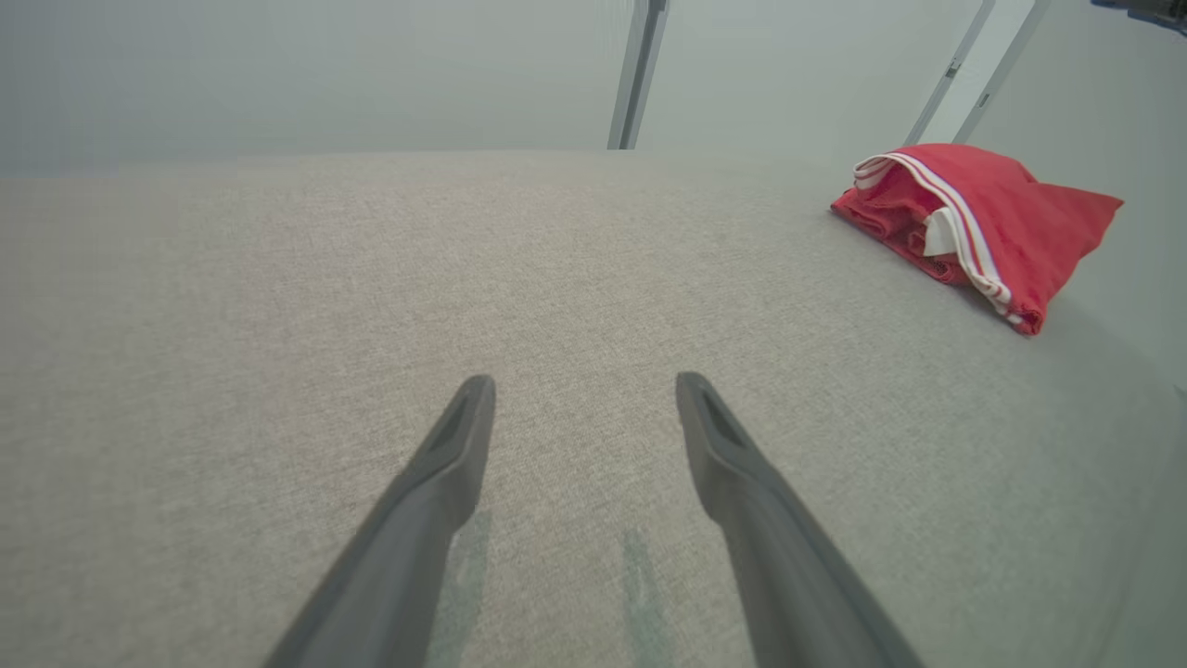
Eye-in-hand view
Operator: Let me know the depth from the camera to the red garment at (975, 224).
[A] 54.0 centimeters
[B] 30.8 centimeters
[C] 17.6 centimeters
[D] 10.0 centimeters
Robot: [B]
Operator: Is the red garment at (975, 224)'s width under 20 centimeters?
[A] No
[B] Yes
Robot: [B]
